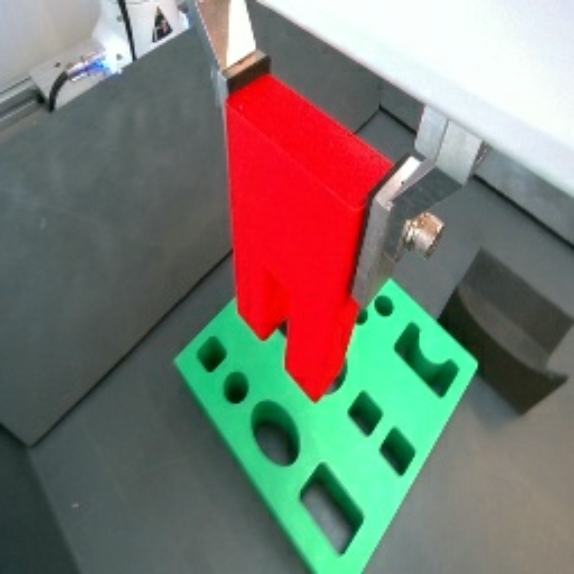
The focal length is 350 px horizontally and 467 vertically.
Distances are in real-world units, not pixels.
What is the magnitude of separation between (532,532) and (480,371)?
0.127 meters

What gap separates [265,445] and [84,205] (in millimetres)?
276

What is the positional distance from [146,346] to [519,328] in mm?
460

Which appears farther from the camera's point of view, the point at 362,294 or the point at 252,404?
the point at 252,404

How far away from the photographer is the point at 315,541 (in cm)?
29.5

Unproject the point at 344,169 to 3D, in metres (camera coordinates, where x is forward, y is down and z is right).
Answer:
(0.119, -0.030, 0.022)

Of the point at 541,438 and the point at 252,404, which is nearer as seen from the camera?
the point at 252,404

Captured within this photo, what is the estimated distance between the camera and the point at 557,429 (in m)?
0.388

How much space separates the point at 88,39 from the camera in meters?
0.771

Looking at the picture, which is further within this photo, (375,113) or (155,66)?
(375,113)

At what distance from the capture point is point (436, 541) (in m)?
0.340

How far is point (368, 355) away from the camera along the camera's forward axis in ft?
1.214

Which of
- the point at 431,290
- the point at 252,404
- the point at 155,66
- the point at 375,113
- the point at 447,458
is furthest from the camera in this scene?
the point at 375,113

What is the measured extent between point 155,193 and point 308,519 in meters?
0.318

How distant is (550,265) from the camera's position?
0.487m

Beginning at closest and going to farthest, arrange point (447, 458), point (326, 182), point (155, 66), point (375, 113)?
point (326, 182)
point (447, 458)
point (155, 66)
point (375, 113)

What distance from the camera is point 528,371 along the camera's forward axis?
14.10 inches

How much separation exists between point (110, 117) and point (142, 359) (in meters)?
0.211

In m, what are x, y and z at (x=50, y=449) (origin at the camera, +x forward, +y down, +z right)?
(0.374, 0.129, -0.247)

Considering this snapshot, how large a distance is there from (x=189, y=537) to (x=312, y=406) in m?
0.153

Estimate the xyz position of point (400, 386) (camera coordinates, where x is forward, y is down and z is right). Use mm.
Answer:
(355, 74, 121)

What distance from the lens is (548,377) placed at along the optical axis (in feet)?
1.131

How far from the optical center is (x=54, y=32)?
727 mm
